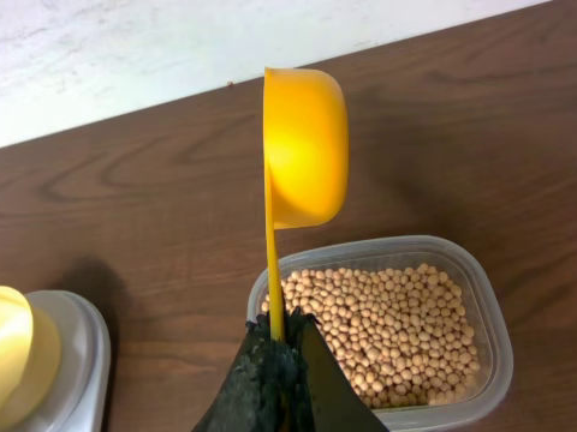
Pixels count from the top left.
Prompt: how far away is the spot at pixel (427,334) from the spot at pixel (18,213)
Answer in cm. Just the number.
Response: 49.7

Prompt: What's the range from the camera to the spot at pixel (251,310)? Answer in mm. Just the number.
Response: 273

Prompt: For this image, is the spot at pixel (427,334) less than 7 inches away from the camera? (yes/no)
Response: no

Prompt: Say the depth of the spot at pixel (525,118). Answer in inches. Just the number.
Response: 15.3

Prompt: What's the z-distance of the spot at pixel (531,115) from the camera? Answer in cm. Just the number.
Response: 38.9

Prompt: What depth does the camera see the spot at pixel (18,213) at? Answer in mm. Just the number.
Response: 483

